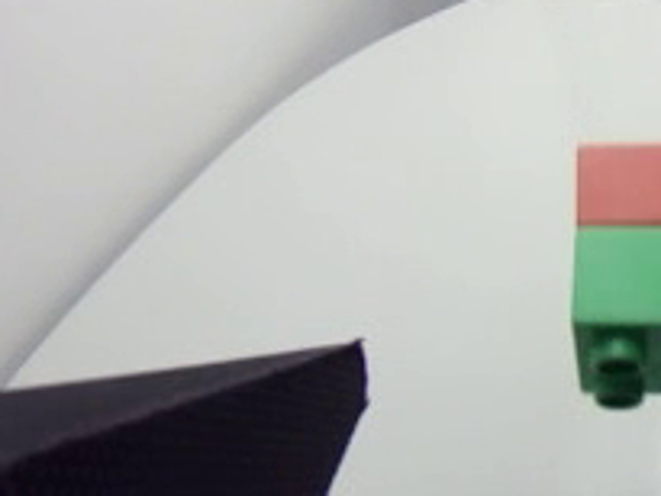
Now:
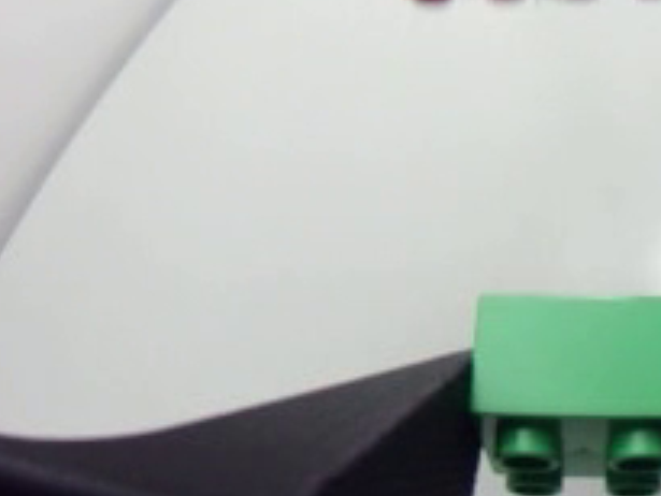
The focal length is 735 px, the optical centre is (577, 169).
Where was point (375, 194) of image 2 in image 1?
[449, 371]
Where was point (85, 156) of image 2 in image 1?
[148, 275]
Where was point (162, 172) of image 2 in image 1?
[230, 310]
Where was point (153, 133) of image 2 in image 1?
[222, 269]
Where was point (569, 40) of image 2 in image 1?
hidden
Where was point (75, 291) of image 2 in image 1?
hidden
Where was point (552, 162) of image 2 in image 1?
hidden
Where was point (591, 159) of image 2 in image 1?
hidden
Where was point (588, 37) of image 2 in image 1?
out of view
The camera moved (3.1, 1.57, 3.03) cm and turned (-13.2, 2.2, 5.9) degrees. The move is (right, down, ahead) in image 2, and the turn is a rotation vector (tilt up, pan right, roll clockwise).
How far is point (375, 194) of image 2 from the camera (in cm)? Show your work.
Match in image 1: (449, 371)
Lens distortion: too large to triangulate
Depth ≈ 41.8 cm
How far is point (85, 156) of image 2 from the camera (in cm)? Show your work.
Match in image 1: (148, 275)
Lens distortion: too large to triangulate
Depth ≈ 54.7 cm
